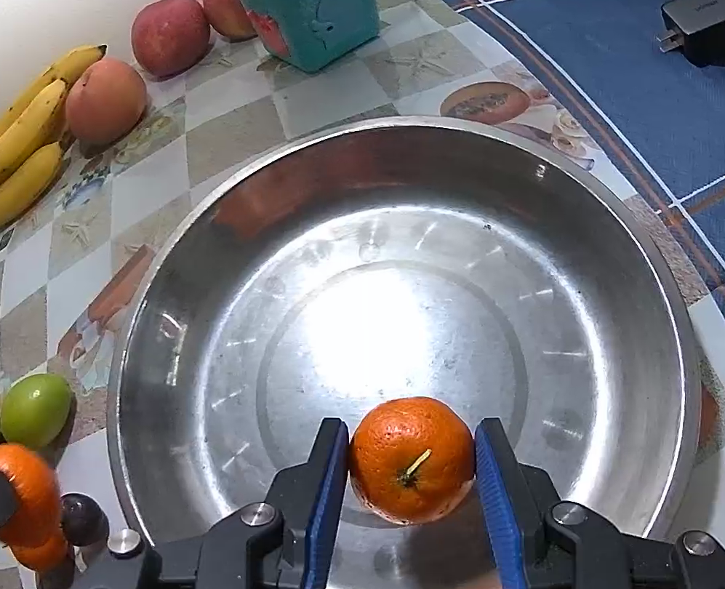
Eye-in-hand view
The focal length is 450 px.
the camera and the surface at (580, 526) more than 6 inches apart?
No
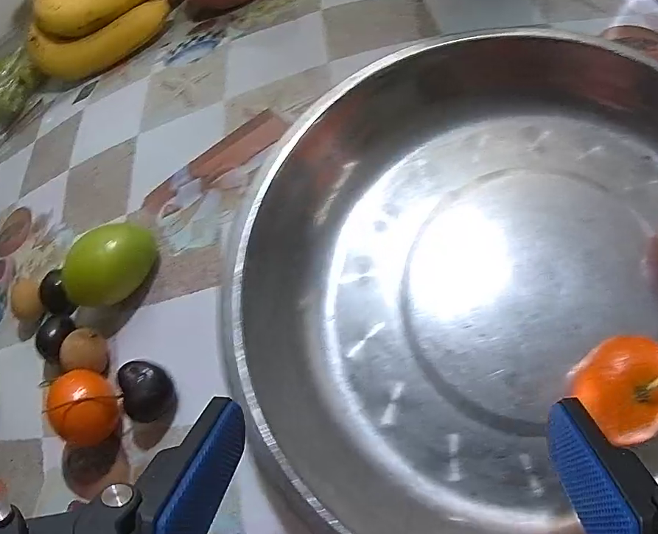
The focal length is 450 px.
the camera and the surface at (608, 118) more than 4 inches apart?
Yes
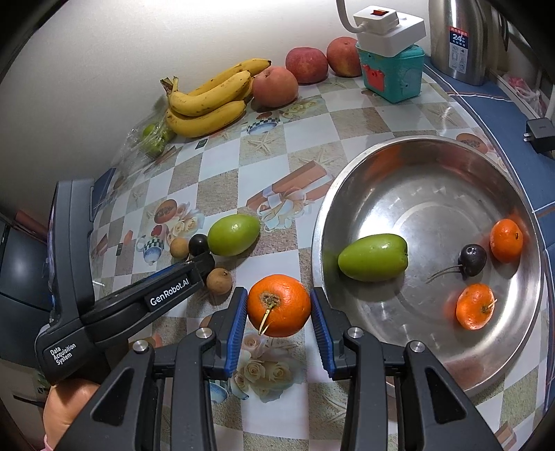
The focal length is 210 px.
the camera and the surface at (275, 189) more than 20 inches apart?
No
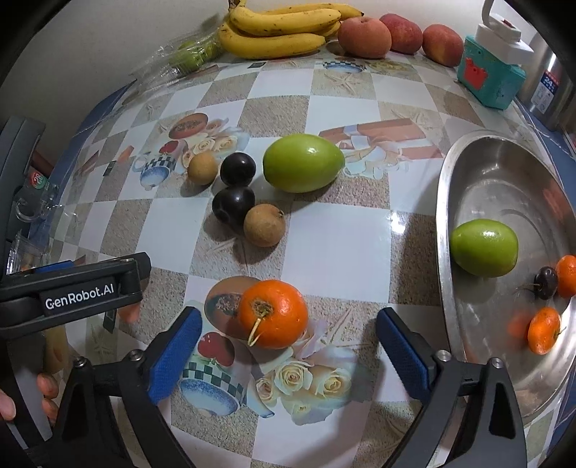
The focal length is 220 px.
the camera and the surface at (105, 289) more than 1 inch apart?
Yes
